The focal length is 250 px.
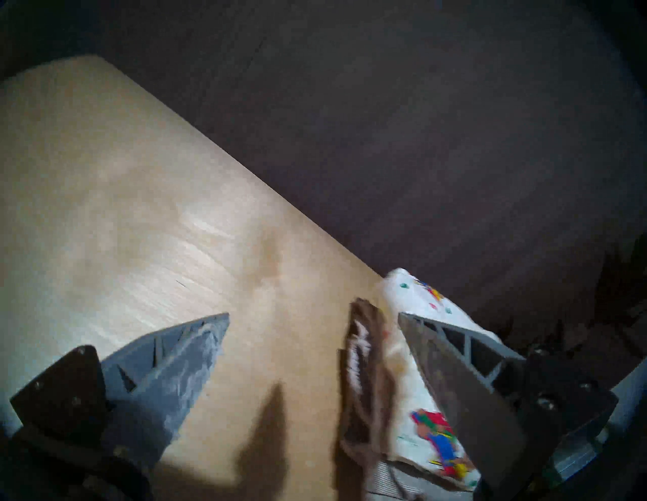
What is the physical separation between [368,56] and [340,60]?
81 mm

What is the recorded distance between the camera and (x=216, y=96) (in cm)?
76.2

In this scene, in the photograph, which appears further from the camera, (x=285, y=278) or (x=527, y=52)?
(x=527, y=52)

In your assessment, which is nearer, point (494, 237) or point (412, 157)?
point (412, 157)

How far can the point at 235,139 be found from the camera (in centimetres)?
84.2

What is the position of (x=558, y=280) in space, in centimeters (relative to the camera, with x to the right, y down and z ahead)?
(114.1, 15.2, 98.1)

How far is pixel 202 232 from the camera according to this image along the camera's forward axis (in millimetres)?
253

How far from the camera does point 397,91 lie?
682 millimetres

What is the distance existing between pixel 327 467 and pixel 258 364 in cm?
10.7

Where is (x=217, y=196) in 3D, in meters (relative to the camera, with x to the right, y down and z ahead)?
(-0.127, -0.066, 0.303)

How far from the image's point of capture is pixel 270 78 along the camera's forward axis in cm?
71.7

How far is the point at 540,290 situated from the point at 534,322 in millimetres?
176

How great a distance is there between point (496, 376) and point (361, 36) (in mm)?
851

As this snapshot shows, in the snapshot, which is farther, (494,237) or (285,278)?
(494,237)

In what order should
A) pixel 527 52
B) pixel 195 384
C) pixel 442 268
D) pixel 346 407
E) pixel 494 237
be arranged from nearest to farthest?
pixel 195 384, pixel 346 407, pixel 527 52, pixel 494 237, pixel 442 268

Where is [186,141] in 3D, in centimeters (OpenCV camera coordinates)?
(-18.7, -15.3, 32.7)

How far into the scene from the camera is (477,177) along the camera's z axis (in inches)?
30.81

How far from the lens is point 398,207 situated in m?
0.891

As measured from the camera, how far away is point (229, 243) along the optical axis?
26.9cm

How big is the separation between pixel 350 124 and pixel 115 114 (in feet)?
2.146

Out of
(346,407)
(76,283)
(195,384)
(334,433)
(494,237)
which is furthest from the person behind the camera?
(494,237)

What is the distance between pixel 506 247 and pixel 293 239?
0.982 metres

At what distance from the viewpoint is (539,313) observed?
3.677 ft
